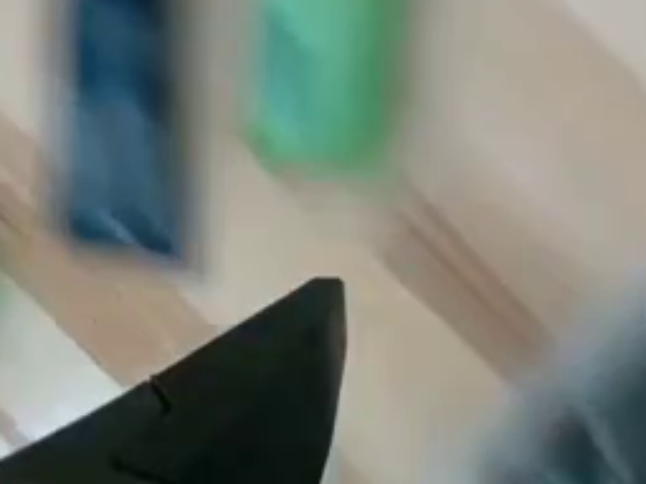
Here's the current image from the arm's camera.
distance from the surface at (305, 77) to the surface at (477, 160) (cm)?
5.4 cm

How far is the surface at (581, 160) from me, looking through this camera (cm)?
21.8 cm

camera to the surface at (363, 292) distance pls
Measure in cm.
24.5 cm

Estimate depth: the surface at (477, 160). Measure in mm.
227 mm

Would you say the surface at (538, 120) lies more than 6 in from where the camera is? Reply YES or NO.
YES

